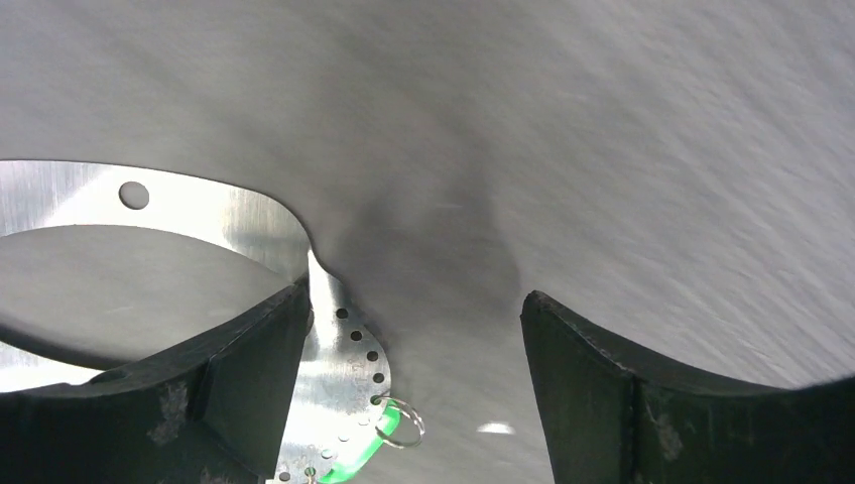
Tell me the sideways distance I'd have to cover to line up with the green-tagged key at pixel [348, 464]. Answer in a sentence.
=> For the fingers to line up with the green-tagged key at pixel [348, 464], the hand should shift 2.7 cm left.
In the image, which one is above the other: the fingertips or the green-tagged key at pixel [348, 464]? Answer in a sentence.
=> The fingertips appear above the green-tagged key at pixel [348, 464] in the image.
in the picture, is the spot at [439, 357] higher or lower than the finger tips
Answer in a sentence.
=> The spot at [439, 357] is lower in the picture.
